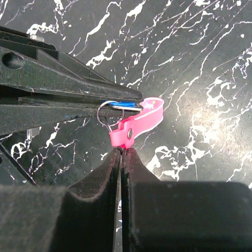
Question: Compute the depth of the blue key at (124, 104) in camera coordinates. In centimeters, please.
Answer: I'd say 13.5cm.

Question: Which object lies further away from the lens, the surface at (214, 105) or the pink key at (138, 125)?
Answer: Probably the surface at (214, 105).

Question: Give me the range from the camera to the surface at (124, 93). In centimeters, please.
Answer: Maybe 13.4cm.

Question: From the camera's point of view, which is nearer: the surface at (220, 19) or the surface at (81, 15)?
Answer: The nearer one is the surface at (220, 19).

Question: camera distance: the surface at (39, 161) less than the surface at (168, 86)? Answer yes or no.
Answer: no

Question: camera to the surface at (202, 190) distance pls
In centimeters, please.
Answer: About 3.3cm.

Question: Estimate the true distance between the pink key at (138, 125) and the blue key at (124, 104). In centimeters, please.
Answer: Around 2.1cm, point to point.

